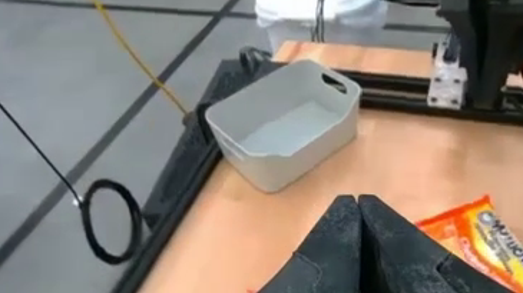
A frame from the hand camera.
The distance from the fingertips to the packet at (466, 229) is 17.4in.
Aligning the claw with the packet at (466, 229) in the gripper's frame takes 6.0in right and 8.6in down.
